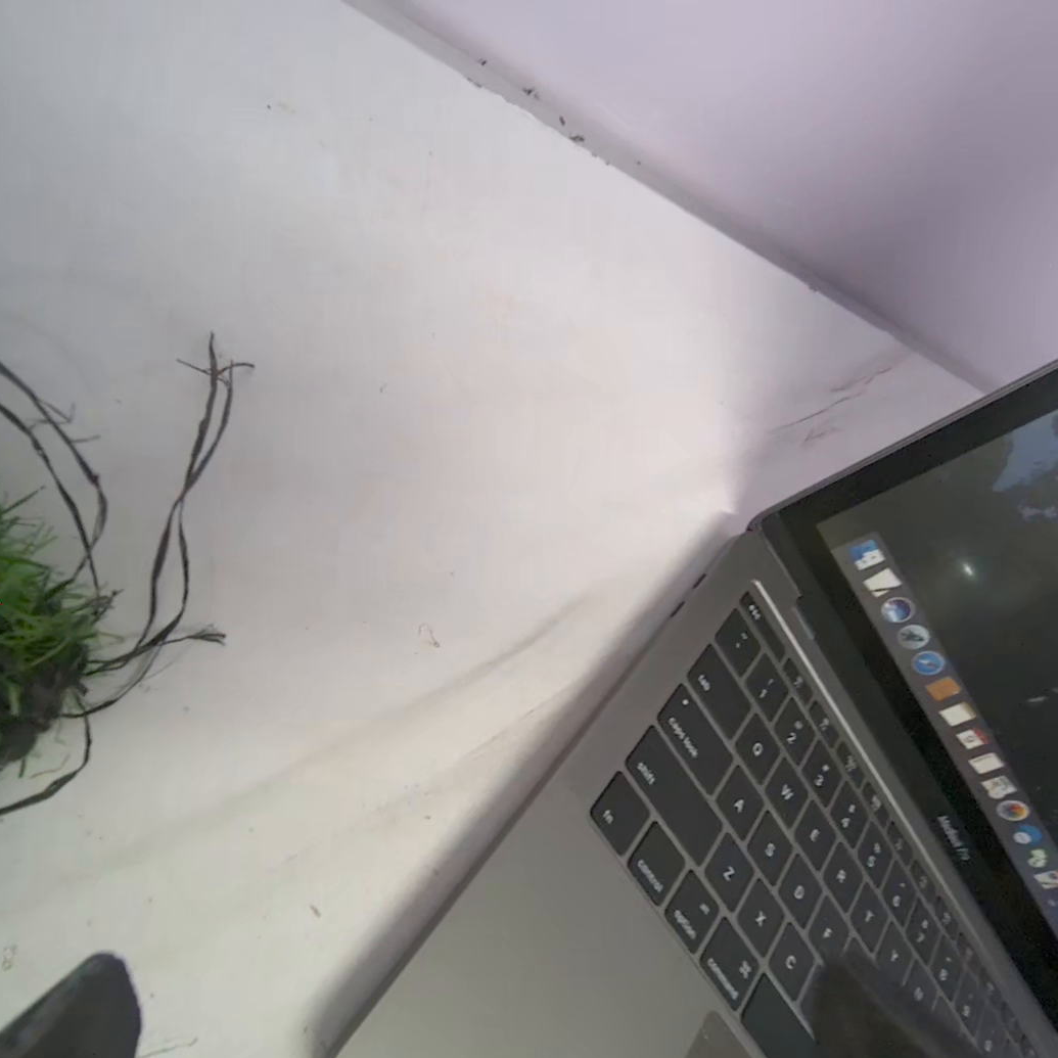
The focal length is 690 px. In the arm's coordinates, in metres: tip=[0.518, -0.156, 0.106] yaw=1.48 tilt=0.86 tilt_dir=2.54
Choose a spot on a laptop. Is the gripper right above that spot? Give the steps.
Laptop: pixel (1044, 730)
Going straight down, the gripper lands at: (314, 912)
Error right in the picture: about 0.248 m
Error up in the picture: about 0.047 m
Picture right, in the arm's axes = (cos(yaw), sin(yaw)) = (cos(1.48), sin(1.48)) = (0.091, 0.996)
Picture up, in the arm's axes = (-sin(yaw), cos(yaw)) = (-0.996, 0.091)
Move = error right * picture right + error up * picture up = 0.248 * (0.091, 0.996) + 0.047 * (-0.996, 0.091) = (-0.024, 0.251) m
New position = tip + move = (0.518, -0.156) + (-0.024, 0.251) = (0.494, 0.095) m
Length of the move = sqrt((-0.024)^2 + 0.251^2) = 0.252 m
Lined up (within 0.02 m)? 0.252 >= 0.02, so no
